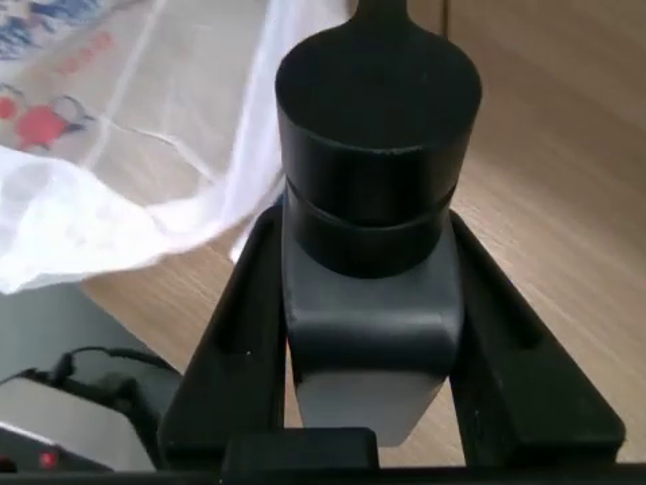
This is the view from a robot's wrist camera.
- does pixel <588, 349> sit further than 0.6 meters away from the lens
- Nope
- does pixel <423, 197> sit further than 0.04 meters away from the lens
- Yep
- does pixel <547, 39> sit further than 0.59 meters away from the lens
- Nope
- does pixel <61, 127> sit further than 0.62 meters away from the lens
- Nope
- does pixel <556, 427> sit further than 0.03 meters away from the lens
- Yep
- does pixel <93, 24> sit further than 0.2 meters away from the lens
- Yep
